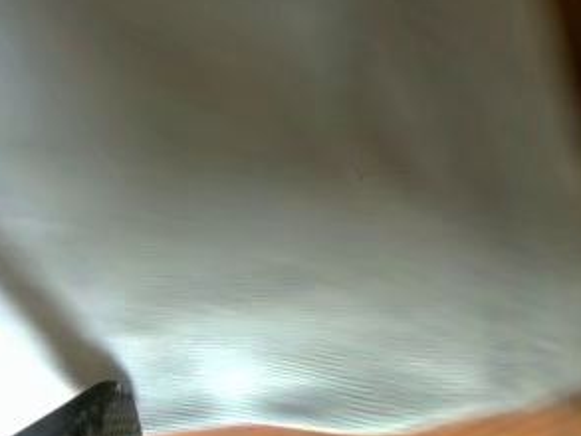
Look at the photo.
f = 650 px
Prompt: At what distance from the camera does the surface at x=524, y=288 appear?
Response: Approx. 3 in.

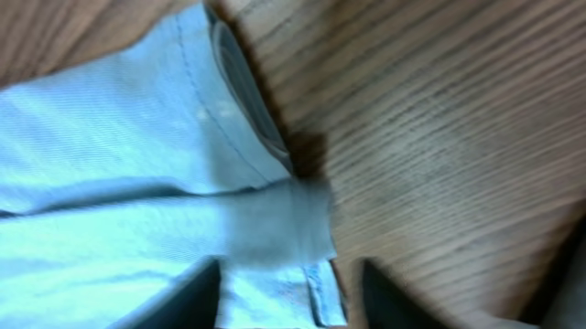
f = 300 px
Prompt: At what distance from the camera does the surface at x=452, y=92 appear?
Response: Approx. 4 in.

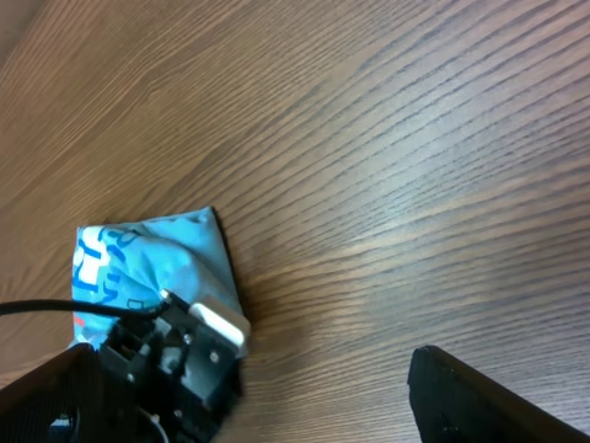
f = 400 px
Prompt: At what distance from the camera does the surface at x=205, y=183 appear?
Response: Approx. 14 in.

